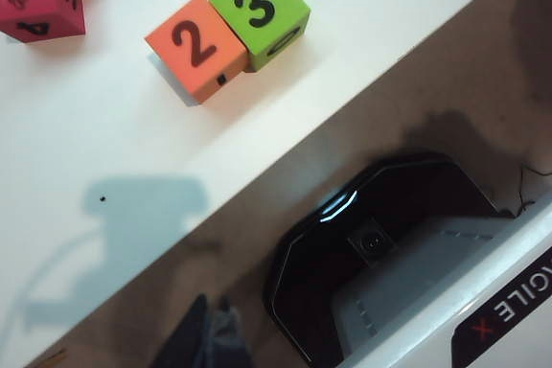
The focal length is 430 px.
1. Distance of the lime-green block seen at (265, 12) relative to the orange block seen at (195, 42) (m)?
0.052
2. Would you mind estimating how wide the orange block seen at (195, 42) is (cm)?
4.8
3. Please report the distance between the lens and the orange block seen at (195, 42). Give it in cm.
29.4
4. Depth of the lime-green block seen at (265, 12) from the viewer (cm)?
29.5
